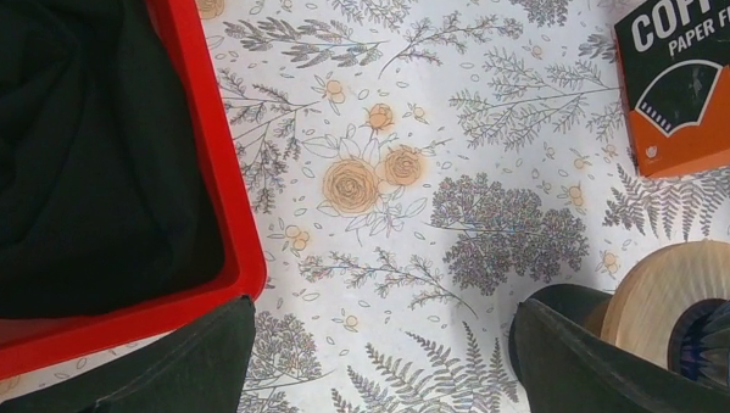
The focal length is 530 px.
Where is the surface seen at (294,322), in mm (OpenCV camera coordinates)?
(-46, 76, 344)

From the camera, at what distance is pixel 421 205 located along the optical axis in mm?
376

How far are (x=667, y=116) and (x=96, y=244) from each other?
39.4 cm

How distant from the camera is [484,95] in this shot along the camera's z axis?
403 millimetres

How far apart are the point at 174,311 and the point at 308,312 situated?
4.21 inches

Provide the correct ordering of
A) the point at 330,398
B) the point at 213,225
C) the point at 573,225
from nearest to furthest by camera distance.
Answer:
the point at 213,225 → the point at 330,398 → the point at 573,225

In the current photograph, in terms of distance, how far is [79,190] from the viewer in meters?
0.272

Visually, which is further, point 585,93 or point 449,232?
point 585,93

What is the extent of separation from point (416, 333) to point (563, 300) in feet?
0.352

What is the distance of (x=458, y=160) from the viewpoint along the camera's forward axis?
389mm

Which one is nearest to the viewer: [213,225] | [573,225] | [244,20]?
[213,225]

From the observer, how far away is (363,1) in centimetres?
39.4

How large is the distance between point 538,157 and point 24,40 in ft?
1.096

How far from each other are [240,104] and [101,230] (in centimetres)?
12.8

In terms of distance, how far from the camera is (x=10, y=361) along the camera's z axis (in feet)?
0.786

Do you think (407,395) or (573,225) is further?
(573,225)

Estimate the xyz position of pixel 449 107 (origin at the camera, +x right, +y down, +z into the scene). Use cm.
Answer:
(6.3, -7.3, 39.5)

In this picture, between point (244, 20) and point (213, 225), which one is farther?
point (244, 20)

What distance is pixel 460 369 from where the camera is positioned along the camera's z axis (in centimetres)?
36.1

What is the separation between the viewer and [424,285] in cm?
36.7

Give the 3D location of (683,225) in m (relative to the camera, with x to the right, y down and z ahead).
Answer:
(0.267, 0.016, 0.422)

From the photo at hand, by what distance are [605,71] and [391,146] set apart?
20.0 cm

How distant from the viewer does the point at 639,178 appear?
42.0 cm
